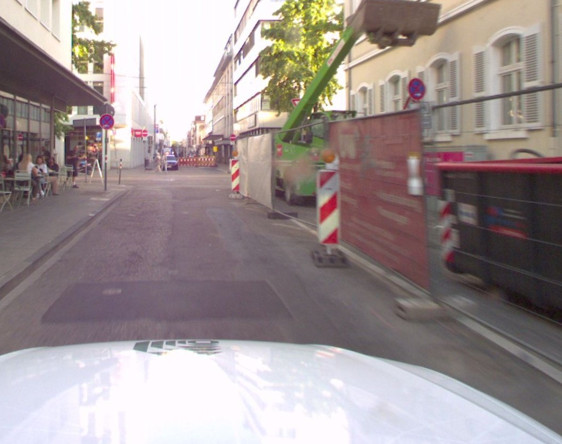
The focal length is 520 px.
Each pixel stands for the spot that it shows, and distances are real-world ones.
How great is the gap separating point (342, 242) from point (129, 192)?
12.6m

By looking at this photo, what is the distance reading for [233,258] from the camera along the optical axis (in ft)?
24.8

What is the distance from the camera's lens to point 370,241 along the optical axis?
7.23m

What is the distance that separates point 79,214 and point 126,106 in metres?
32.6

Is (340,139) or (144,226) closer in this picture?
(340,139)

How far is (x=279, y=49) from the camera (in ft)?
120

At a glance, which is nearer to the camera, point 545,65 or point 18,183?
point 545,65

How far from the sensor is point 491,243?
263 inches

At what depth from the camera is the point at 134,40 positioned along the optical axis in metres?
50.0

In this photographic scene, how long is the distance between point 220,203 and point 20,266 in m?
9.36

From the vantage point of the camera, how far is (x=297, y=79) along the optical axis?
125 feet

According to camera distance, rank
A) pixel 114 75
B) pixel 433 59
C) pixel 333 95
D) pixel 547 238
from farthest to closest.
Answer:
pixel 333 95
pixel 114 75
pixel 433 59
pixel 547 238

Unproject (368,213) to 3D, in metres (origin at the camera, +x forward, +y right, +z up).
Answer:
(7.28, 1.05, 0.15)

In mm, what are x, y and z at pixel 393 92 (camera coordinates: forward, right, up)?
(17723, 3468, 4202)

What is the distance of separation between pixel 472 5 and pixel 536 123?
357 cm

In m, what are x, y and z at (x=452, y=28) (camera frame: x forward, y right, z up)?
(13.85, 4.19, 4.87)

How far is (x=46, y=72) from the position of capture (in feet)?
40.6

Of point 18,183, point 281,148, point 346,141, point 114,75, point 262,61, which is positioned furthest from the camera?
point 114,75

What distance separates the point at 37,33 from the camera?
14716mm

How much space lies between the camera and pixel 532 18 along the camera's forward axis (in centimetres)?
1108

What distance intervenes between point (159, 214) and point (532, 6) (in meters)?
8.86

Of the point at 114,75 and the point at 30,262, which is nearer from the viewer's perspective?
the point at 30,262

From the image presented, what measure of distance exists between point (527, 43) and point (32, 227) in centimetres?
1030
